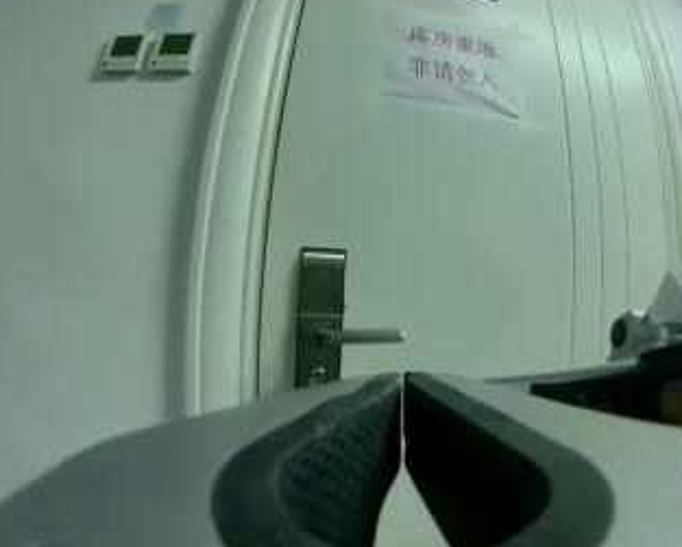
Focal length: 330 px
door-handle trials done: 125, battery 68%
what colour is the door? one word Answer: White
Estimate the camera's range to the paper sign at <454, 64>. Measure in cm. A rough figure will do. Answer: 52 cm
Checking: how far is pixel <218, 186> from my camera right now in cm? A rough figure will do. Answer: 50 cm
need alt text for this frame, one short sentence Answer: A closed door with a lever handle and a printed notice, seen past a dark two-fingered gripper.
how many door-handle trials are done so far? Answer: 125 trials
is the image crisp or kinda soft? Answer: It's a bit soft and low-res, with a greenish tint.
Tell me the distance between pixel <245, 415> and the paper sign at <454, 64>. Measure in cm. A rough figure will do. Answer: 65 cm
